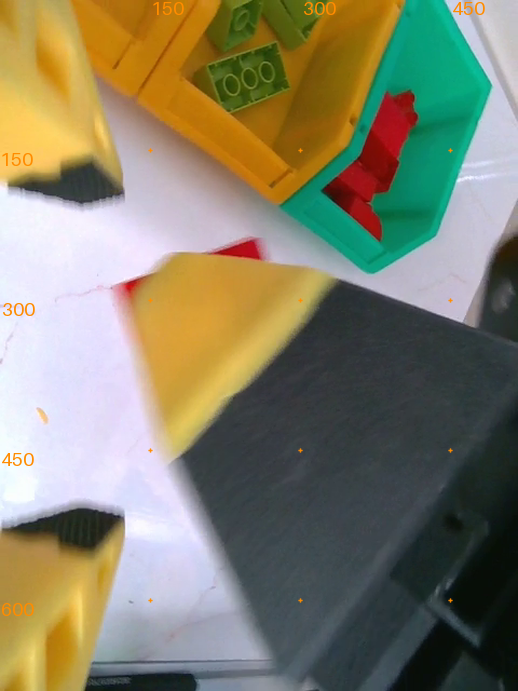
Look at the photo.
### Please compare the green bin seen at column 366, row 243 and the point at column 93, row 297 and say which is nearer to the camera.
The point at column 93, row 297

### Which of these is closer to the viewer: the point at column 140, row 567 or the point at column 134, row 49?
The point at column 134, row 49

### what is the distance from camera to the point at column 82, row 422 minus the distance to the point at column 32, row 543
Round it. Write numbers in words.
Twenty-two centimetres

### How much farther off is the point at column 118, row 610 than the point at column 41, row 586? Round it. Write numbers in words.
Twenty-eight centimetres

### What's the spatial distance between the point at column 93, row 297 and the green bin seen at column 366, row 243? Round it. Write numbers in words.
Twenty-two centimetres

